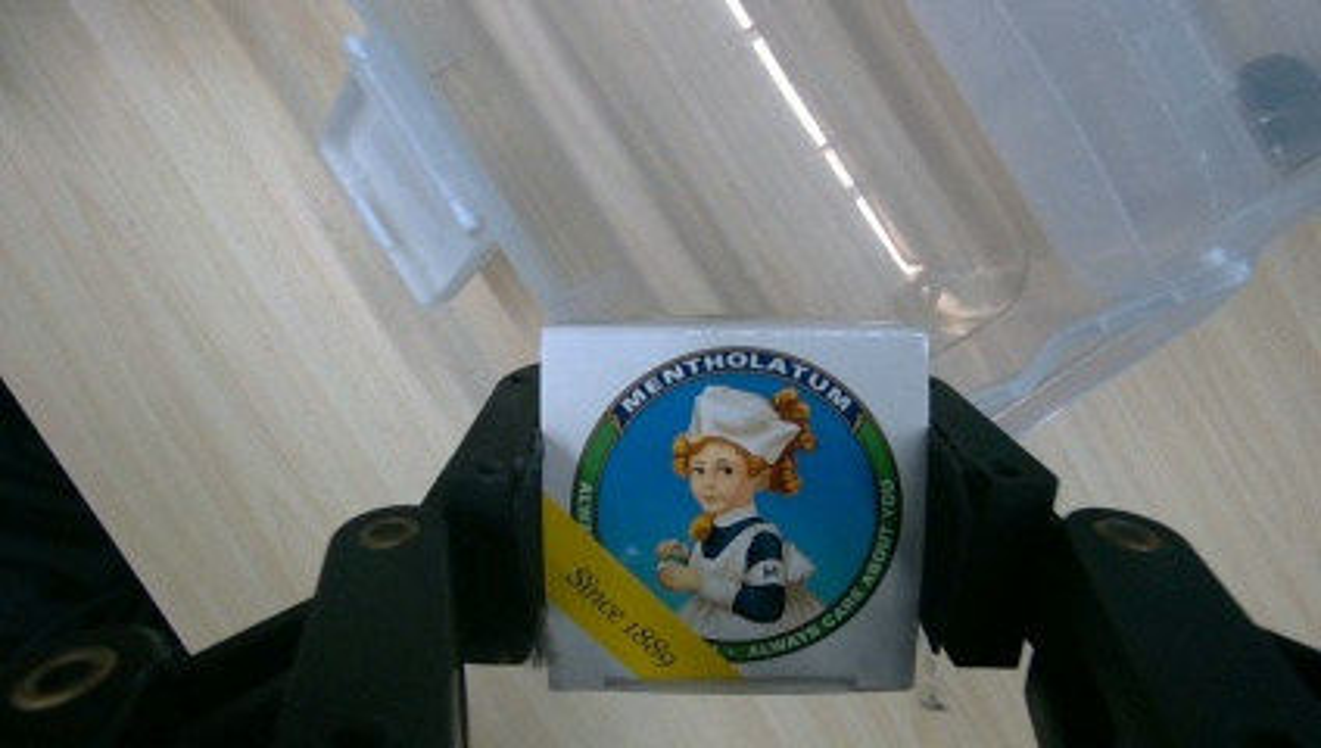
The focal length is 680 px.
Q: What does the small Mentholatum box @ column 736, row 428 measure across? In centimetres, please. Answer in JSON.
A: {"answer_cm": 4.6}
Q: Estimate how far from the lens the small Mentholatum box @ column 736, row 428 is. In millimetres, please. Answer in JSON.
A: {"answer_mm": 81}
